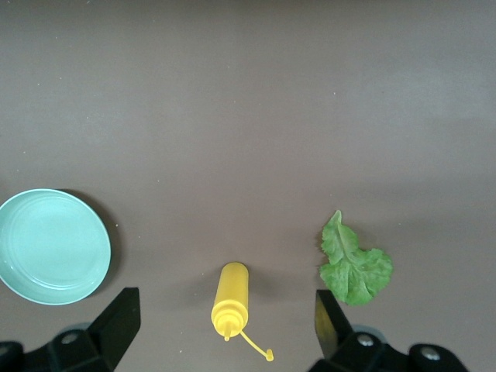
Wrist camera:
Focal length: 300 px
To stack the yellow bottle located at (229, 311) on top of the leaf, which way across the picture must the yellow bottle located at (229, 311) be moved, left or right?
right
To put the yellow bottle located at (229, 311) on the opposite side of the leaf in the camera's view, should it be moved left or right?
right
